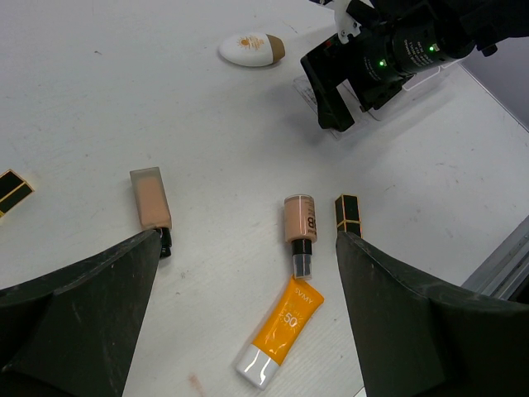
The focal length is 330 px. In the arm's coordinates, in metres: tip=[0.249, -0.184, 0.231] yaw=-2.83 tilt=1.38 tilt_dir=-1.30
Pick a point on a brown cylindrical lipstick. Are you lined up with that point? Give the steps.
Brown cylindrical lipstick: pixel (299, 218)
Spot straight below the gripper: (203, 312)
Offset right in the picture ≈ 0.095 m
Offset up in the picture ≈ 0.101 m
Picture right, in the arm's axes = (cos(yaw), sin(yaw)) = (cos(-2.83), sin(-2.83)) = (-0.952, -0.307)
Picture up, in the arm's axes = (-sin(yaw), cos(yaw)) = (0.307, -0.952)
Move = offset right × picture right + offset up × picture up = 0.095 × (-0.952, -0.307) + 0.101 × (0.307, -0.952) = (-0.059, -0.125) m
Goal = tip + move = (0.249, -0.184) + (-0.059, -0.125) = (0.190, -0.309) m
Length of the move = √((-0.059)² + (-0.125)²) = 0.138 m
Lined up (within 0.02 m)? 0.138 ≥ 0.02, so no
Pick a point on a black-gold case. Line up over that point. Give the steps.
Black-gold case: pixel (347, 213)
Spot straight below the gripper: (203, 312)
Offset right in the picture ≈ 0.163 m
Offset up in the picture ≈ 0.120 m
Picture right, in the arm's axes = (cos(yaw), sin(yaw)) = (cos(-2.83), sin(-2.83)) = (-0.952, -0.307)
Picture up, in the arm's axes = (-sin(yaw), cos(yaw)) = (0.307, -0.952)
Move = offset right × picture right + offset up × picture up = 0.163 × (-0.952, -0.307) + 0.120 × (0.307, -0.952) = (-0.118, -0.164) m
Goal = tip + move = (0.249, -0.184) + (-0.118, -0.164) = (0.131, -0.348) m
Length of the move = √((-0.118)² + (-0.164)²) = 0.202 m
Lined up before the move (within 0.02 m)? 0.202 ≥ 0.02, so no
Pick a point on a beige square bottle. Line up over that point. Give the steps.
Beige square bottle: pixel (150, 198)
Spot straight below the gripper: (203, 312)
Offset right in the picture ≈ -0.067 m
Offset up in the picture ≈ 0.107 m
Picture right, in the arm's axes = (cos(yaw), sin(yaw)) = (cos(-2.83), sin(-2.83)) = (-0.952, -0.307)
Picture up, in the arm's axes = (-sin(yaw), cos(yaw)) = (0.307, -0.952)
Move = offset right × picture right + offset up × picture up = -0.067 × (-0.952, -0.307) + 0.107 × (0.307, -0.952) = (0.097, -0.081) m
Goal = tip + move = (0.249, -0.184) + (0.097, -0.081) = (0.346, -0.265) m
Length of the move = √(0.097² + (-0.081)²) = 0.126 m
Lined up before the move (within 0.02 m)? 0.126 ≥ 0.02, so no
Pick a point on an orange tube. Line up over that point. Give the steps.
Orange tube: pixel (285, 327)
Spot straight below the gripper: (203, 312)
Offset right in the picture ≈ 0.083 m
Offset up in the picture ≈ -0.014 m
Picture right, in the arm's axes = (cos(yaw), sin(yaw)) = (cos(-2.83), sin(-2.83)) = (-0.952, -0.307)
Picture up, in the arm's axes = (-sin(yaw), cos(yaw)) = (0.307, -0.952)
Move = offset right × picture right + offset up × picture up = 0.083 × (-0.952, -0.307) + (-0.014) × (0.307, -0.952) = (-0.083, -0.012) m
Goal = tip + move = (0.249, -0.184) + (-0.083, -0.012) = (0.166, -0.196) m
Length of the move = √((-0.083)² + (-0.012)²) = 0.084 m
Lined up before the move (within 0.02 m)? 0.084 ≥ 0.02, so no
